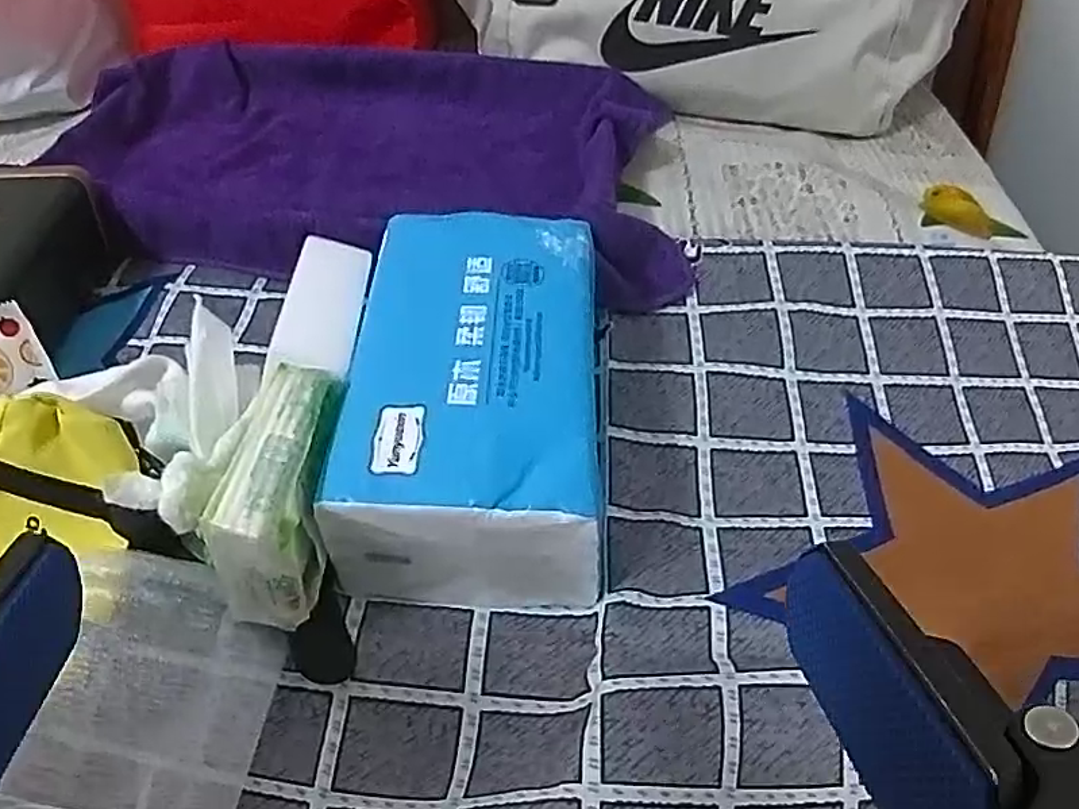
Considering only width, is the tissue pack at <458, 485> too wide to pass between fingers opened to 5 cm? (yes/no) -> yes
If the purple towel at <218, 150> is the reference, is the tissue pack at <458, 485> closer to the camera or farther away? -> closer
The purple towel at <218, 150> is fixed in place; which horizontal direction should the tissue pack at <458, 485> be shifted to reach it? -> left
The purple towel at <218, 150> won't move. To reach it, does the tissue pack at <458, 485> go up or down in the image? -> up
